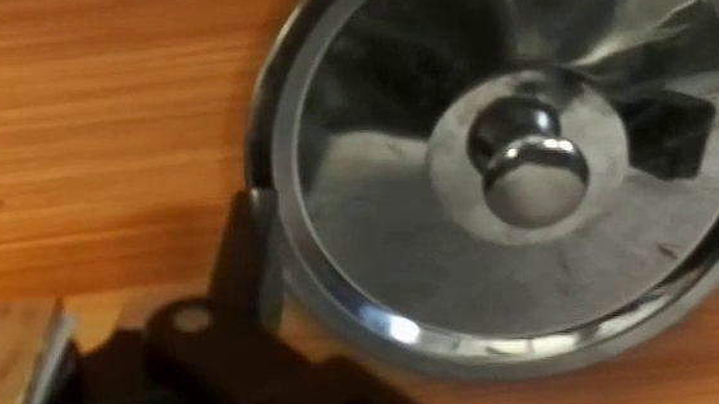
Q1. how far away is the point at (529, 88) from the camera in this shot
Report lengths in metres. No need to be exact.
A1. Approximately 0.15 metres.

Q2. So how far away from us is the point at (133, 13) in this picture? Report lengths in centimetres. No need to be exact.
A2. Approximately 15 centimetres.

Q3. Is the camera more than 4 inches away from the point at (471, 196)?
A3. Yes.

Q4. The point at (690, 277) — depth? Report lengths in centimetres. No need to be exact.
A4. Approximately 17 centimetres.

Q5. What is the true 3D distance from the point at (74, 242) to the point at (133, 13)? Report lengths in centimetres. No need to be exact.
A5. Approximately 4 centimetres.

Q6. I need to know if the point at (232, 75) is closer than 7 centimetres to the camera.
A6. No.

